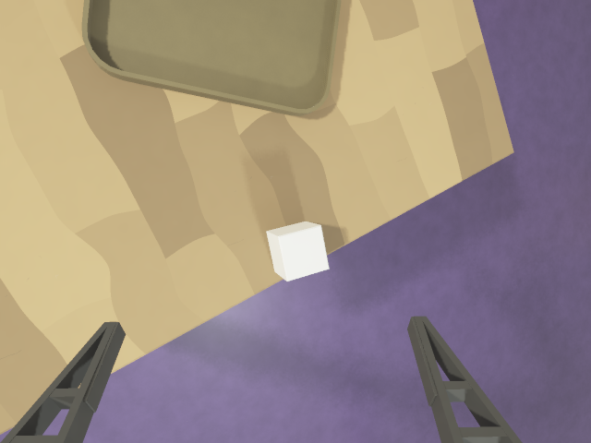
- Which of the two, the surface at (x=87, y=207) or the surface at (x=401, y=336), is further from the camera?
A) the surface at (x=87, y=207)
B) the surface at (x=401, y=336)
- B)
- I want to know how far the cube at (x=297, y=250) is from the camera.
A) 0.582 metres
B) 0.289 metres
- B)
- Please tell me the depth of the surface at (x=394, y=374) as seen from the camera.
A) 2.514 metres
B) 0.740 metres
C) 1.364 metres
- C)
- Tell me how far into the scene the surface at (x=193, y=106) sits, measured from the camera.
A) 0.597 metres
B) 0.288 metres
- B)
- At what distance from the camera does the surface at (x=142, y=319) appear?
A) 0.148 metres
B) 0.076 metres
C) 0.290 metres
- C)
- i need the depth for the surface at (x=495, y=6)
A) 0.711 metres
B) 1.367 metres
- B)
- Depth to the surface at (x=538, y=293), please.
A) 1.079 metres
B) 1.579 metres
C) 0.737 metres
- B)
